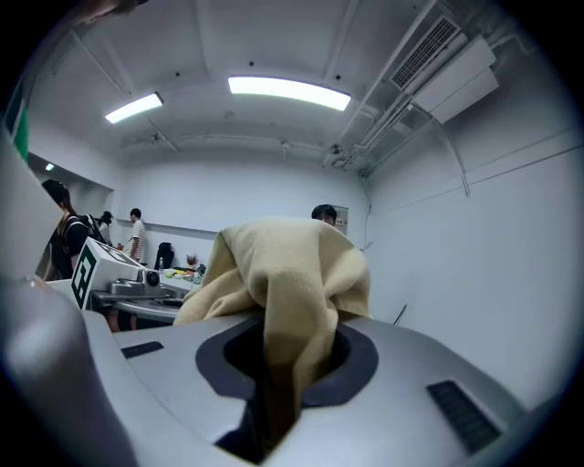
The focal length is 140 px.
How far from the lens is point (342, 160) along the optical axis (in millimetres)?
2214

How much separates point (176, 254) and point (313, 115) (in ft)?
10.726

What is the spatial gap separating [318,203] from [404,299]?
2.000 meters

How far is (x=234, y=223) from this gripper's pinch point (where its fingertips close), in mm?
2343

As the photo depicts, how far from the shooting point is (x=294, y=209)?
7.690 ft

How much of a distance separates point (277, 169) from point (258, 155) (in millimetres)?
464

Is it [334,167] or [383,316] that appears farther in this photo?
[334,167]

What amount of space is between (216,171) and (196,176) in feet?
1.348

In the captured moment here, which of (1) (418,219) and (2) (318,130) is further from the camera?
(2) (318,130)

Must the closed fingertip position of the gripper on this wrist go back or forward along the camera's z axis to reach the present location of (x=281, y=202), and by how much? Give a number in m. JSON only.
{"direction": "forward", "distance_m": 2.219}

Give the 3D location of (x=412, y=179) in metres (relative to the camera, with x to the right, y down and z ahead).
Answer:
(1.684, -0.803, 1.476)

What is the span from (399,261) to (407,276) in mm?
258

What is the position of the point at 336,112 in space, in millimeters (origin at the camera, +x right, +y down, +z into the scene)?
(619, -1743, 1498)

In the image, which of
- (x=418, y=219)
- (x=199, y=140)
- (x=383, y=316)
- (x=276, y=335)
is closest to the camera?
(x=276, y=335)

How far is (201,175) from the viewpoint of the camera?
7.116ft

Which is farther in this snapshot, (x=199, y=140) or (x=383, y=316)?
(x=199, y=140)

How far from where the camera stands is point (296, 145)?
6.330ft

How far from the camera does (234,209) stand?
2.227 metres

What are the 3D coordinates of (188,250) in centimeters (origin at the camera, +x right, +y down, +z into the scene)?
(-188.1, 24.8, 215.5)

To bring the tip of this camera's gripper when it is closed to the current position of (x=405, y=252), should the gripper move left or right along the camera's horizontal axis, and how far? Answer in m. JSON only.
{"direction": "right", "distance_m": 1.556}

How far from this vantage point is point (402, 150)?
5.189ft

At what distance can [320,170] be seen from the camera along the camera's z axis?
2.429 m

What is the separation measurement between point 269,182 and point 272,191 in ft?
0.533

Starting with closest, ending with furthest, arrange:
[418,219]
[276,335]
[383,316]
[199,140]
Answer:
1. [276,335]
2. [418,219]
3. [383,316]
4. [199,140]

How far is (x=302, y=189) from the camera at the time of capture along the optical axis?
237.5cm

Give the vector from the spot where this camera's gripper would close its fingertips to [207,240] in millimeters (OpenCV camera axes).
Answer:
(-1483, 11, 2104)

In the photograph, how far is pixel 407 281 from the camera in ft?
4.786
